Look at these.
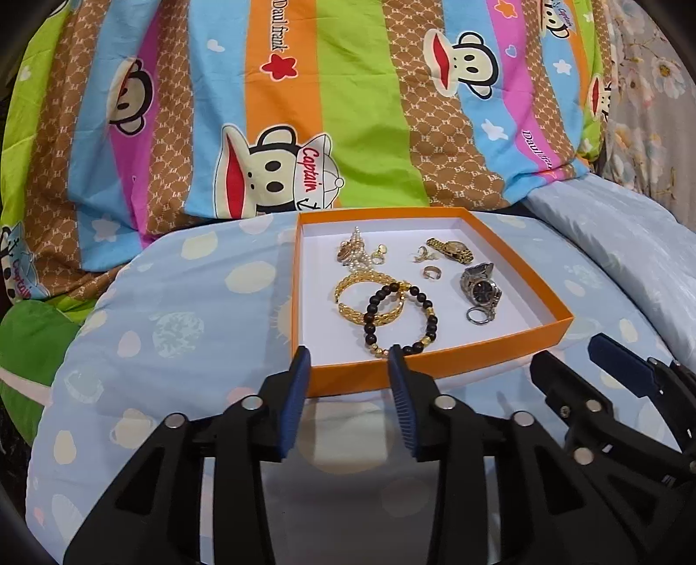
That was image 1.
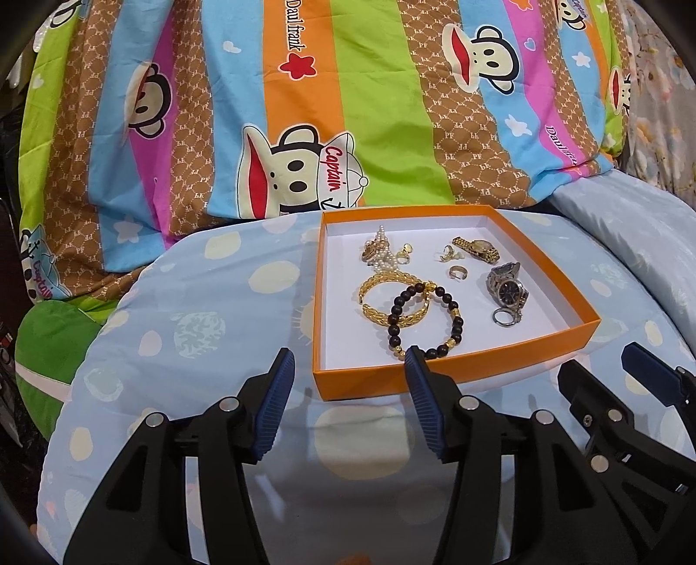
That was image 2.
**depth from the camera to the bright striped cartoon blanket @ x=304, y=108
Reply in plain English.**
It's 0.376 m away.

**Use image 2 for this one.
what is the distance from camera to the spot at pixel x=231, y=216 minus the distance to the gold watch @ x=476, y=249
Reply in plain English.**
Roughly 0.158 m.

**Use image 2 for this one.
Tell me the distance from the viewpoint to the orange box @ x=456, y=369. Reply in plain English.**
Approximately 0.134 m.

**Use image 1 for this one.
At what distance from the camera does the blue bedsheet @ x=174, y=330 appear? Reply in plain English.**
Its depth is about 0.191 m.

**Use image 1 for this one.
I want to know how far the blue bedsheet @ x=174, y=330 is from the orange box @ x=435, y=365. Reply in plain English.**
0.204 m

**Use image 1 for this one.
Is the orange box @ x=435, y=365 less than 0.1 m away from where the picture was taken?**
No

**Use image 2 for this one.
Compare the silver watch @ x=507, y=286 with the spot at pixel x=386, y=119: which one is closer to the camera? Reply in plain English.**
It looks like the silver watch @ x=507, y=286 is nearer.

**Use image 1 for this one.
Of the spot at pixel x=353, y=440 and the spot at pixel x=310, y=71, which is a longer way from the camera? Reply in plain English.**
Probably the spot at pixel x=310, y=71.

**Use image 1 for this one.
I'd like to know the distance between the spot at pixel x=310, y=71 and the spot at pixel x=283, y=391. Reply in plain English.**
It comes to 0.511 m.

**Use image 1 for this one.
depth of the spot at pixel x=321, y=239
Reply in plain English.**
Roughly 0.298 m from the viewpoint.

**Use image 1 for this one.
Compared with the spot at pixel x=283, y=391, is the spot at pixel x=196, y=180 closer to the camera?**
No

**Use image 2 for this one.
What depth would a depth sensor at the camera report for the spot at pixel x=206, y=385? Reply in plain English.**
The depth is 0.159 m.

